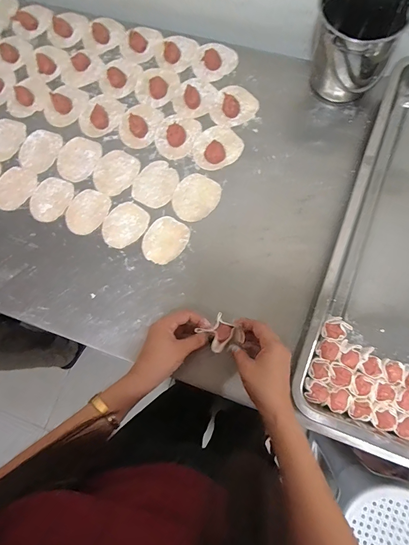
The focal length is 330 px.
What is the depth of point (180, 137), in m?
0.574
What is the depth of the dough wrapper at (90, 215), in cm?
56.9
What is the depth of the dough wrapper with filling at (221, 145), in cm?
57.2
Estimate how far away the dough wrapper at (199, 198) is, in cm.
56.0
